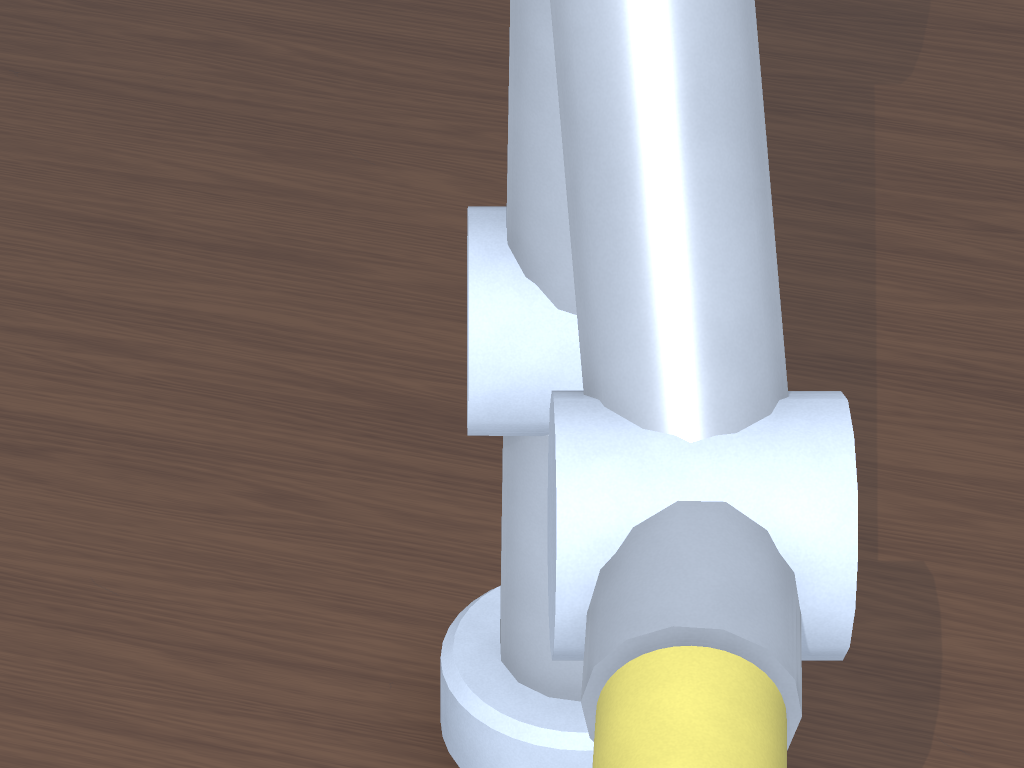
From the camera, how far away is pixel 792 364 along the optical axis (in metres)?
1.293

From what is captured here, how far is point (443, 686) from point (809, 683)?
0.130 m

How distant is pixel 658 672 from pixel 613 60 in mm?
159

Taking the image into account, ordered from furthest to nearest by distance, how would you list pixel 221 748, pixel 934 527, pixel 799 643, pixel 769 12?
1. pixel 769 12
2. pixel 934 527
3. pixel 221 748
4. pixel 799 643

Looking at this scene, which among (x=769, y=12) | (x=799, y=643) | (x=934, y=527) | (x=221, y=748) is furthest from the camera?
(x=769, y=12)

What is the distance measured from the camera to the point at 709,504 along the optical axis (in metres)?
0.839

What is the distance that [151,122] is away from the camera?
143.4 centimetres

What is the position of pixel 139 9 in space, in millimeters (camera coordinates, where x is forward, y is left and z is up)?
(1515, 167, 168)

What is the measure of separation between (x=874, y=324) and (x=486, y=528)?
0.659ft

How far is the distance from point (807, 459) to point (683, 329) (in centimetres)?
4.5

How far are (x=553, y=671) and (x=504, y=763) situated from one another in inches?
1.33

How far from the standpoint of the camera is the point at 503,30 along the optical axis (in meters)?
1.504

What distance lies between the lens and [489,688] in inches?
42.52

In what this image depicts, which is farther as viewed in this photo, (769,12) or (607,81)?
(769,12)

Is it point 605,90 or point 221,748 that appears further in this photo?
point 221,748

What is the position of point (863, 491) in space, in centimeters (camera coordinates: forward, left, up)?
(122.7, -12.8, -3.9)

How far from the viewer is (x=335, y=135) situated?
1.427 m

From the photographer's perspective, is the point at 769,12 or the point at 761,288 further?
the point at 769,12

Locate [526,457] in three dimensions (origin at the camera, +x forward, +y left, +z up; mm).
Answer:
(1030, -4, -22)

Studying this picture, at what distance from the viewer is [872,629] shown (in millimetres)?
1162

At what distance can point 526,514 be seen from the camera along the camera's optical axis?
1042 mm

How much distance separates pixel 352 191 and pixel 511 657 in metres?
0.357

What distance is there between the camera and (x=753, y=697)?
2.605ft
